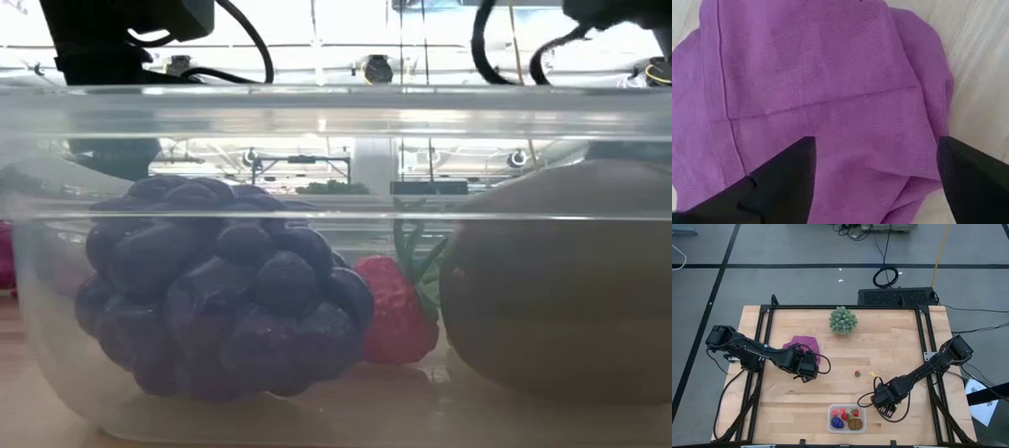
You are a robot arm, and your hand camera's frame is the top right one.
How far left or right should I steer the arm to line up with the magenta cloth seen at (x=803, y=89) (cm)? Use a full sentence.
To be in line with the magenta cloth seen at (x=803, y=89), the fingertips should slide 4 cm left.
Moving forward 2.5 cm along where it's aimed, does the hand stay short of the magenta cloth seen at (x=803, y=89)? (yes/no)
Yes.
